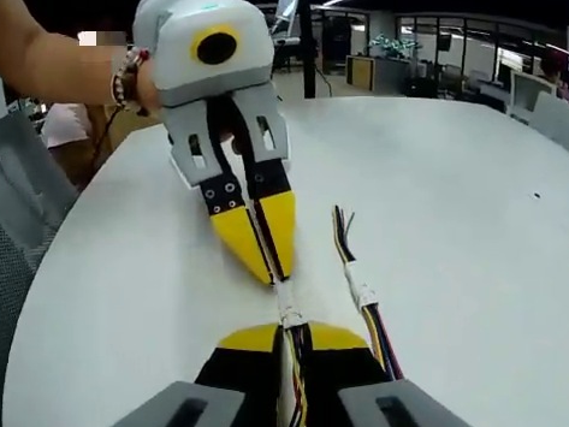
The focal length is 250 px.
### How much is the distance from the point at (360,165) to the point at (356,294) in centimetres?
roughly 17.8 cm

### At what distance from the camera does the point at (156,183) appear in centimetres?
28.0 cm, roughly.

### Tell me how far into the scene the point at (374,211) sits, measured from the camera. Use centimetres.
It's roughly 21.0 cm from the lens.

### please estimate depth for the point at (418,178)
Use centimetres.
I'd estimate 25.2 cm.

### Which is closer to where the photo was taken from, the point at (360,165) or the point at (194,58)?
The point at (194,58) is closer.

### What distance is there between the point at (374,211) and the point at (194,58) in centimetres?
~18.0 cm

